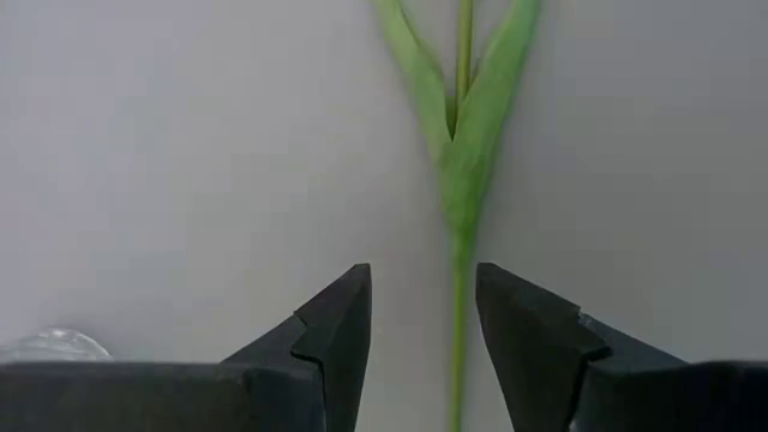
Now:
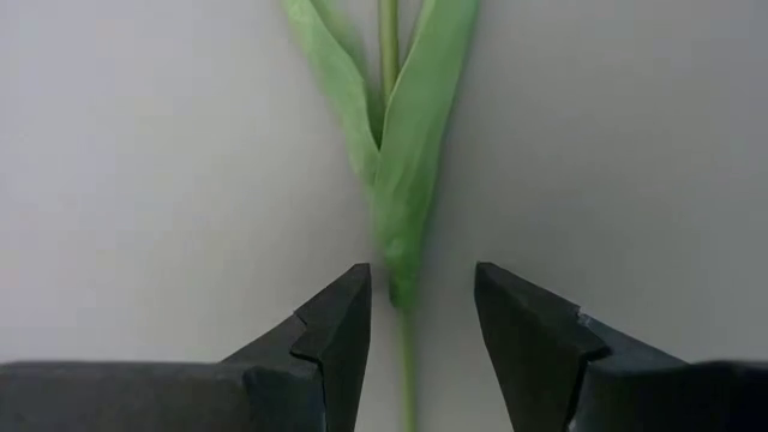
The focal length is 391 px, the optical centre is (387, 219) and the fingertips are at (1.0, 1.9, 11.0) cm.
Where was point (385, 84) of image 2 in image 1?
[459, 95]
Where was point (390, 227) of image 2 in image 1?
[455, 198]
